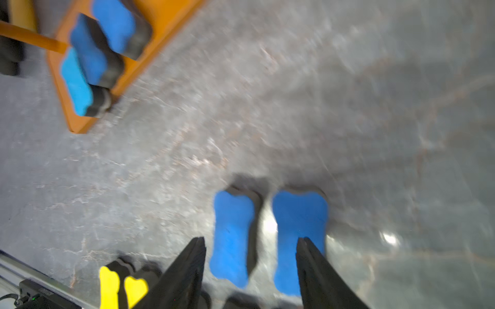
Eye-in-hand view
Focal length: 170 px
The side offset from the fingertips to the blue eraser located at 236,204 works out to 1.0 cm left.
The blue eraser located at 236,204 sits 13.6 cm from the camera.
